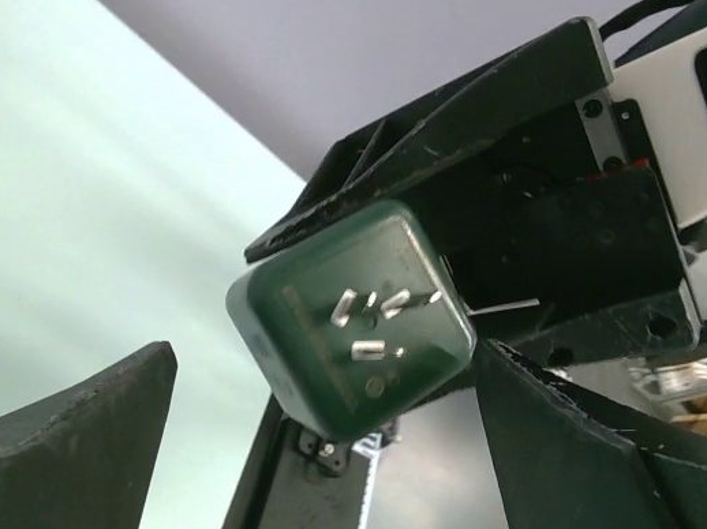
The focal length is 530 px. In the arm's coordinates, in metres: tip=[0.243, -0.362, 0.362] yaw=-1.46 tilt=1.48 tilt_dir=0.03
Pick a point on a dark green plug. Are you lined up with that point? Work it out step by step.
Dark green plug: pixel (352, 321)
Spot straight below the gripper: (321, 353)
Offset right in the image ≈ 0.001 m
Offset up in the image ≈ 0.006 m
Image right, in the arm's axes = (cos(yaw), sin(yaw)) = (cos(-1.46), sin(-1.46)) = (0.111, -0.994)
Image up, in the arm's axes = (-sin(yaw), cos(yaw)) = (0.994, 0.111)
Move = offset right × image right + offset up × image up = 0.001 × (0.111, -0.994) + 0.006 × (0.994, 0.111) = (0.006, 0.000) m
Goal = tip + move = (0.243, -0.362) + (0.006, 0.000) = (0.249, -0.362) m
Length of the move = √(0.006² + 0.000²) = 0.006 m
Lined up (within 0.02 m)? 0.006 < 0.02, so yes
